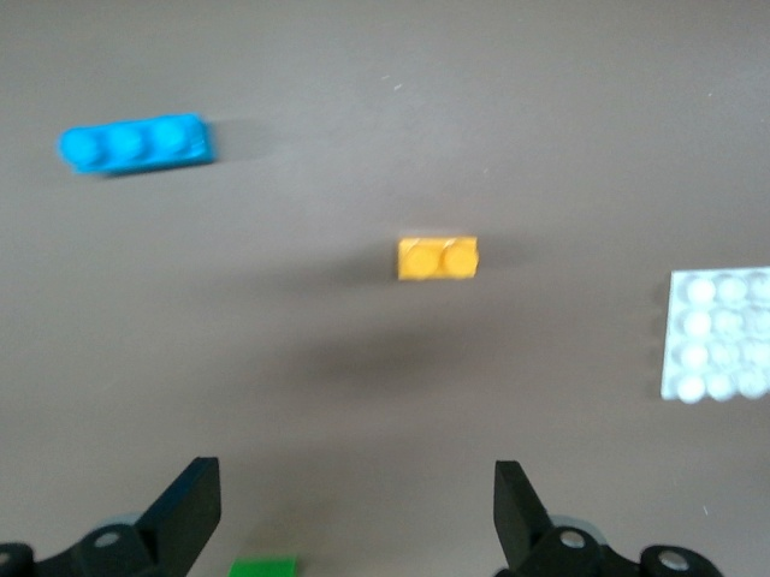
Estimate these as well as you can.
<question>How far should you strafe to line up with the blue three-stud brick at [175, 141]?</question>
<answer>0.143m left.</answer>
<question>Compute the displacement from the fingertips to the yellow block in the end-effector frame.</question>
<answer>0.051m right, 0.072m up and 0.216m forward.</answer>
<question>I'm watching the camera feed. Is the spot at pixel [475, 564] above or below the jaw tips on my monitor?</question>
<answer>Below.</answer>
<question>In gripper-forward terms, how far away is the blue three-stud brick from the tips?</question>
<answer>0.181m.</answer>
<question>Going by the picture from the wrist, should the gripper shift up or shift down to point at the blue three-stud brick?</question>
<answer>Up.</answer>
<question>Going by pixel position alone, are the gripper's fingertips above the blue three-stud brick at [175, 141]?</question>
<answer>No.</answer>
